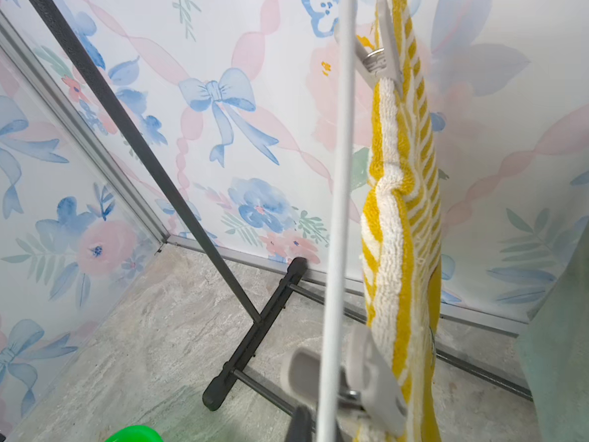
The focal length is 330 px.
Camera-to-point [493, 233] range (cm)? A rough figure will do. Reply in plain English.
From the look of it, point [493, 233] is 46cm from the camera.
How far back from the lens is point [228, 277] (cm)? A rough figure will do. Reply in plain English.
In camera coordinates, point [228, 277] has a depth of 55cm.
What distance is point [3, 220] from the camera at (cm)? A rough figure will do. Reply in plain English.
The depth of point [3, 220] is 68cm.
